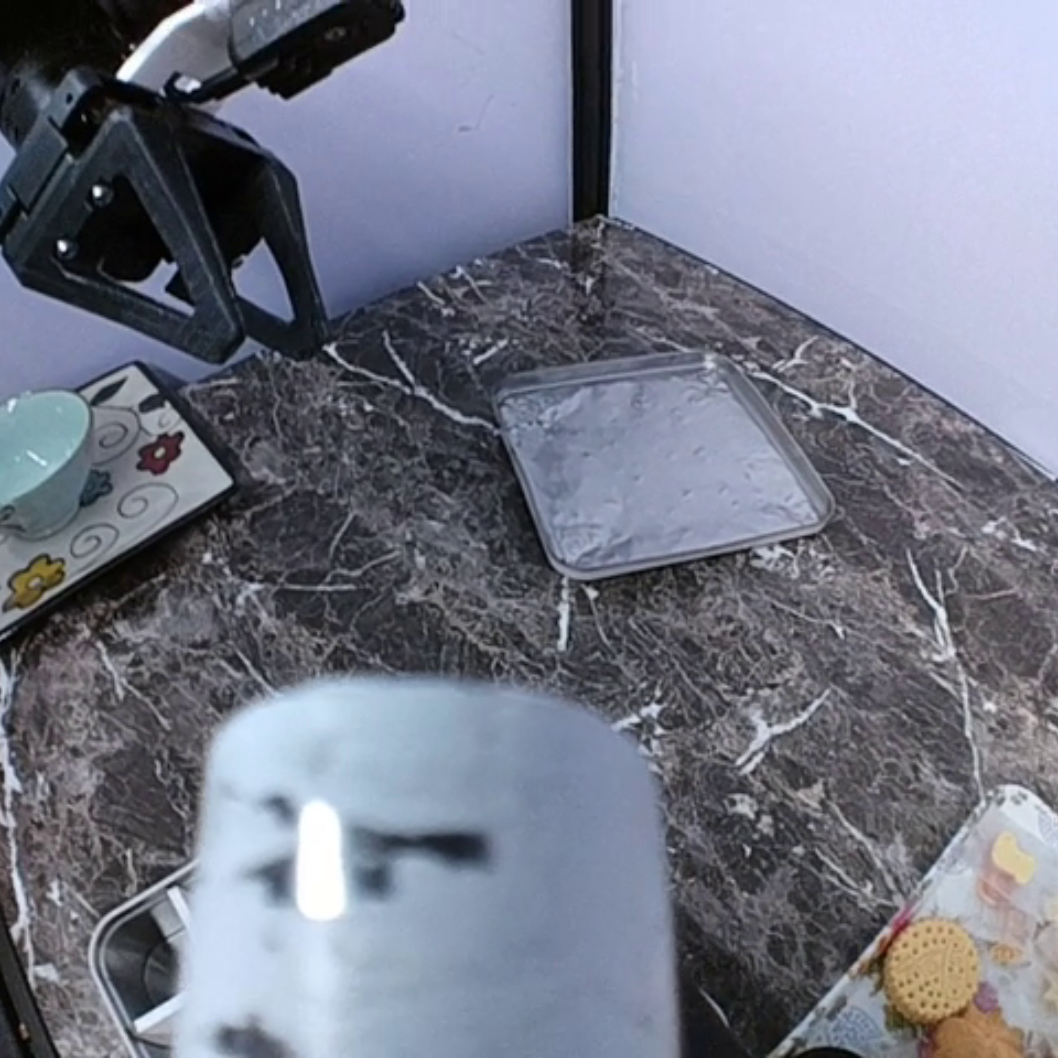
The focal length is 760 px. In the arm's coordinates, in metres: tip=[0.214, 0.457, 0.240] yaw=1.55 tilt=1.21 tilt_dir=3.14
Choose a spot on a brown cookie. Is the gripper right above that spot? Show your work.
Brown cookie: at (931, 964)
Where the gripper would land: (493, 1044)
Offset right in the picture ≈ 0.190 m
Offset up in the picture ≈ 0.008 m
Picture right, in the arm's axes = (cos(yaw), sin(yaw)) = (cos(1.55), sin(1.55)) = (0.021, 1.000)
Picture up, in the arm's axes = (-sin(yaw), cos(yaw)) = (-1.000, 0.021)
Move = offset right × picture right + offset up × picture up = 0.190 × (0.021, 1.000) + 0.008 × (-1.000, 0.021) = (-0.004, 0.190) m
Goal = tip + move = (0.214, 0.457) + (-0.004, 0.190) = (0.210, 0.647) m
Length of the move = √((-0.004)² + 0.190²) = 0.190 m
Lined up (within 0.02 m)? 0.190 ≥ 0.02, so no
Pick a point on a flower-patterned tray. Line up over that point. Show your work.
Flower-patterned tray: at (157, 479)
Where the gripper would land: (493, 1044)
Offset right in the picture ≈ -0.220 m
Offset up in the picture ≈ 0.330 m
Picture right, in the arm's axes = (cos(yaw), sin(yaw)) = (cos(1.55), sin(1.55)) = (0.021, 1.000)
Picture up, in the arm's axes = (-sin(yaw), cos(yaw)) = (-1.000, 0.021)
Move = offset right × picture right + offset up × picture up = -0.220 × (0.021, 1.000) + 0.330 × (-1.000, 0.021) = (-0.335, -0.213) m
Goal = tip + move = (0.214, 0.457) + (-0.335, -0.213) = (-0.121, 0.244) m
Length of the move = √((-0.335)² + (-0.213)²) = 0.397 m
Lined up before moving (within 0.02 m)? 0.397 ≥ 0.02, so no
